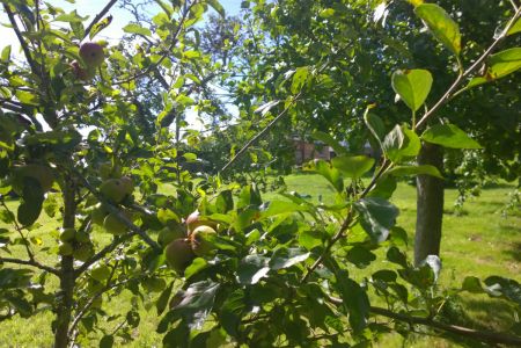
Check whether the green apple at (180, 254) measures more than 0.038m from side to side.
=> yes
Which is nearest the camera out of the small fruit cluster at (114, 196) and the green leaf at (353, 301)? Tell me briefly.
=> The green leaf is in front.
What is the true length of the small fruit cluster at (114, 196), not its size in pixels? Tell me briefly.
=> It's about 0.13m long.
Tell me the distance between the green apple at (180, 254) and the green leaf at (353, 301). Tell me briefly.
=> Close to 0.35m.
